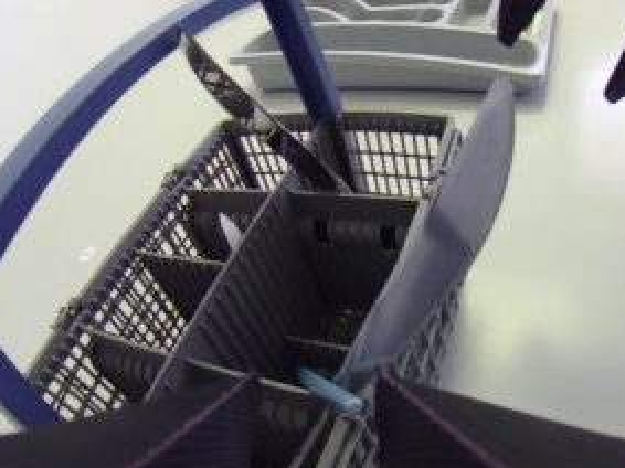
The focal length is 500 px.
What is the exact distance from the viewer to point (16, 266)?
49.0 cm

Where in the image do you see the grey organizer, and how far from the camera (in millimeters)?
(392, 27), 535 millimeters

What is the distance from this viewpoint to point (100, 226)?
1.618 ft

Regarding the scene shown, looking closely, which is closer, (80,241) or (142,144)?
(80,241)

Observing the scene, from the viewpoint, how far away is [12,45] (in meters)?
0.603

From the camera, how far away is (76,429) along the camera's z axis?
0.061 m

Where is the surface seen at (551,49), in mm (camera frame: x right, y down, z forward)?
(278, -218, 511)

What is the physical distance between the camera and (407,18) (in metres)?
0.646

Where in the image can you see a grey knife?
[436, 250]

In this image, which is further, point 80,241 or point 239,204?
point 80,241

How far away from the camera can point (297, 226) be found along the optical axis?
25.4cm

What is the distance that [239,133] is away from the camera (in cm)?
30.3

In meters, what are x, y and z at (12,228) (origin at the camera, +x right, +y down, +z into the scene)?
(-0.077, -0.002, 0.113)

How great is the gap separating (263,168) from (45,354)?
6.60 inches

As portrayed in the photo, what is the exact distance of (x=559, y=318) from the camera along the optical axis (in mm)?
275

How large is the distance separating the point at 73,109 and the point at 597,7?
2.336ft

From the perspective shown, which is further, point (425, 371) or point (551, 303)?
point (551, 303)

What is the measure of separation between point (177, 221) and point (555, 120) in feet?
1.128

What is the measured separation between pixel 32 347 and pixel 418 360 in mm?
340
